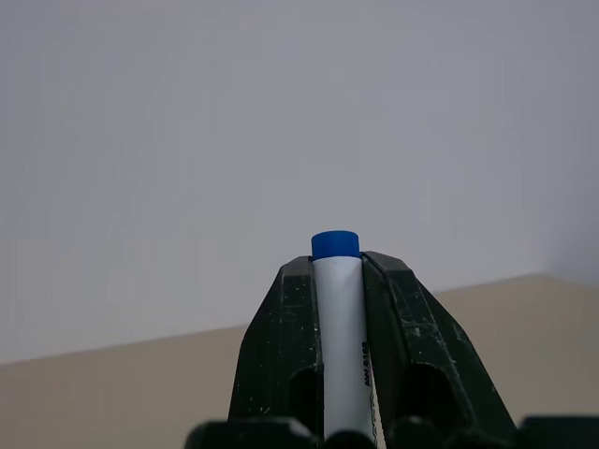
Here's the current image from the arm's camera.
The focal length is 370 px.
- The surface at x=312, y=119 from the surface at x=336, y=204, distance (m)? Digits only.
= 0.134
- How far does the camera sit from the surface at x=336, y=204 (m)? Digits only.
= 0.574
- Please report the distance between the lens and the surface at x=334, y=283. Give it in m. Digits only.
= 0.090
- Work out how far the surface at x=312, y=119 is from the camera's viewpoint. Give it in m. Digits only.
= 0.532
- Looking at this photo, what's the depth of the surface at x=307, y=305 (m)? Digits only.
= 0.071
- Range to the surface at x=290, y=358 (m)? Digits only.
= 0.060
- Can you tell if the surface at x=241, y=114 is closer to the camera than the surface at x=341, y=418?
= Nope
